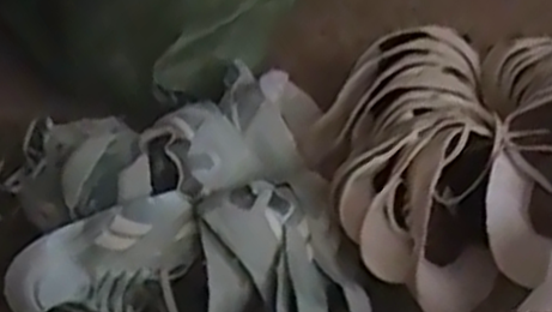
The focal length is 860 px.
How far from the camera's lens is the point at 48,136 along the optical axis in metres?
1.038

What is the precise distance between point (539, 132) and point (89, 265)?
50.1 cm

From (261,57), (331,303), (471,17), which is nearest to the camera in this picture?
(331,303)

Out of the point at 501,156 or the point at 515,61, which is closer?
the point at 501,156

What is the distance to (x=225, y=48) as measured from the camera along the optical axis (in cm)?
116.6

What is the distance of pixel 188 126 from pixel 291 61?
0.386 meters

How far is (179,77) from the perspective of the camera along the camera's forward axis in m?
1.124

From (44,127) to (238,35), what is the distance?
0.960 feet

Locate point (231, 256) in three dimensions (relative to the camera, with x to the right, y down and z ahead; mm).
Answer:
(-44, 99, 846)

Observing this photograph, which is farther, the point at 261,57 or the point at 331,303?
the point at 261,57

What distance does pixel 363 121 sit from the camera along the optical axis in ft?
3.398

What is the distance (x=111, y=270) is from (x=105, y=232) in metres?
0.040

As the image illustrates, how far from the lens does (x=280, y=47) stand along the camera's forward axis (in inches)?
50.01

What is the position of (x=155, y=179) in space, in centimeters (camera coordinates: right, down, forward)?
(-13.0, 2.5, 91.9)

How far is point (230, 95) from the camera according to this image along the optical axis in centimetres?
103.5

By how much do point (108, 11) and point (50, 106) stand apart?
15.0 cm

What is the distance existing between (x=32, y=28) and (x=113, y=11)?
0.369 feet

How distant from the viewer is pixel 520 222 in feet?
2.825

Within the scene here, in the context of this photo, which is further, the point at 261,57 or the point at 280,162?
the point at 261,57

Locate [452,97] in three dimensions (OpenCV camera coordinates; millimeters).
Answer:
(205, -67, 1011)

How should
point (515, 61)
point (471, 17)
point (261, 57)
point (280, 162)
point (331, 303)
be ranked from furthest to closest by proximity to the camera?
point (471, 17) > point (261, 57) > point (515, 61) > point (280, 162) > point (331, 303)

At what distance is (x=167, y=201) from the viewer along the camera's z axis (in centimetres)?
90.6

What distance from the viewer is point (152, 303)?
0.900m
